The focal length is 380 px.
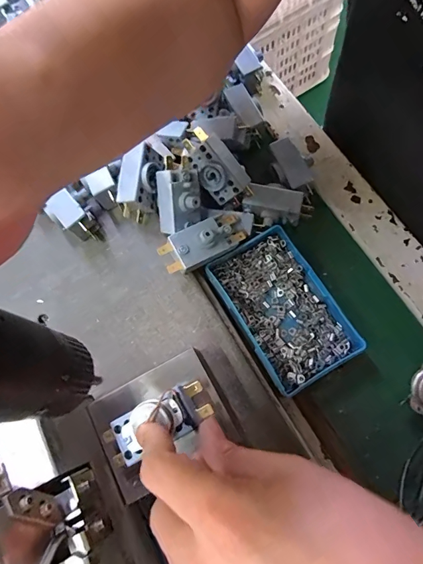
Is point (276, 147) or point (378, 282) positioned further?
point (378, 282)

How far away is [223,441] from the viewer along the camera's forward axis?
0.204 meters

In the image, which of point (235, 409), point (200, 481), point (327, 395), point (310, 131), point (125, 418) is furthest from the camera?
point (310, 131)

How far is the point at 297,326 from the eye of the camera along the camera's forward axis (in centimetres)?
29.6

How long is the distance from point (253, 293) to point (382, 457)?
0.475ft

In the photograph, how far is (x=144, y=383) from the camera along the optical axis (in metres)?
0.249

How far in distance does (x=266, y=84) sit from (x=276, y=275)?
19.2cm

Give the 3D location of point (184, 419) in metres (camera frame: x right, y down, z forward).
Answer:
(-0.016, 0.081, 0.223)

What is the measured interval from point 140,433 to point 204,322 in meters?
0.096

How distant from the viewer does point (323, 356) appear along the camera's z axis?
0.283 meters

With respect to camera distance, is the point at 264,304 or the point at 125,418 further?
the point at 264,304

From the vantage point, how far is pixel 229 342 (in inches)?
10.88

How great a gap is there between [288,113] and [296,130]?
19mm

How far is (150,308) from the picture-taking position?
288mm

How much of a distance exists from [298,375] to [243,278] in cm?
8.6

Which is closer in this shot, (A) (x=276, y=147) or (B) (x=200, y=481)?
(B) (x=200, y=481)

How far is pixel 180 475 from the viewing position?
161 millimetres

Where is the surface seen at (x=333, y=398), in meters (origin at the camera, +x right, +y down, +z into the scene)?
(0.094, 0.090, 0.292)

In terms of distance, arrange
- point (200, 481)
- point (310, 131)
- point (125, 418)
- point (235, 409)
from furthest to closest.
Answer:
point (310, 131) → point (235, 409) → point (125, 418) → point (200, 481)

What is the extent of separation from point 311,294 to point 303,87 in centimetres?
104.8

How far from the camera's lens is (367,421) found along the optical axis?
27.6 centimetres

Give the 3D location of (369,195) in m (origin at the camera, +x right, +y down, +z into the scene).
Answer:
(0.133, -0.073, 0.319)

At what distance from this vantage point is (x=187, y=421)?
0.736ft
